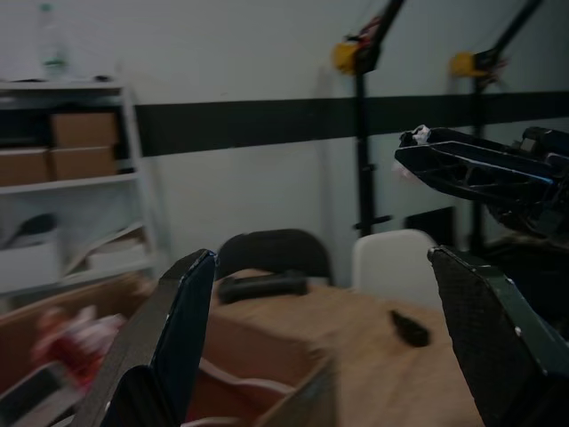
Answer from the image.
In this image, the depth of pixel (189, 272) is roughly 8.7 centimeters.
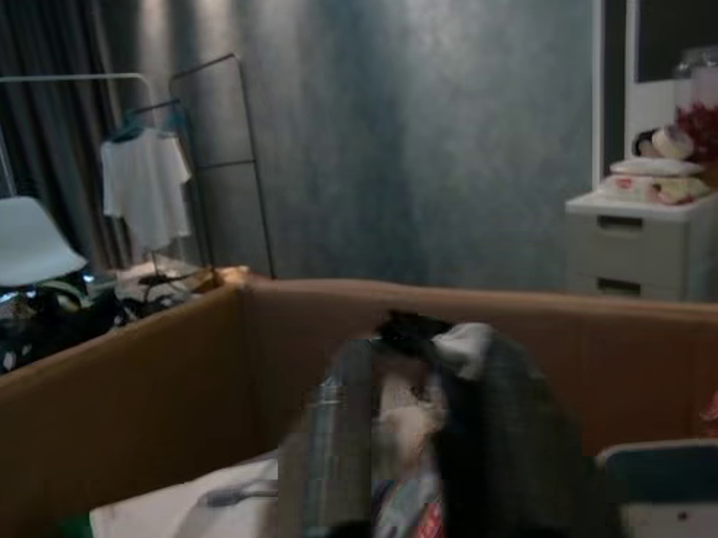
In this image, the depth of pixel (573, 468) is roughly 7.0 centimeters.
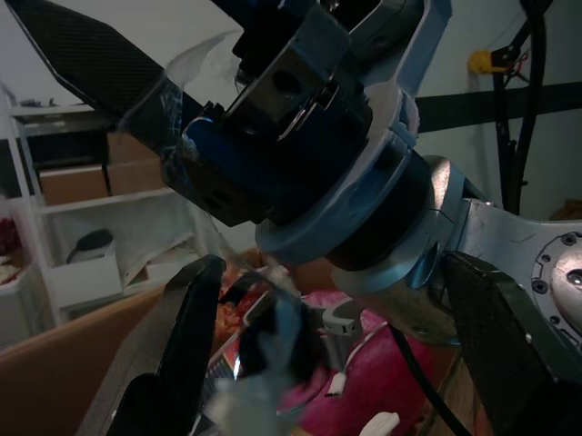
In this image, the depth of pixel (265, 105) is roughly 8.7 centimeters.
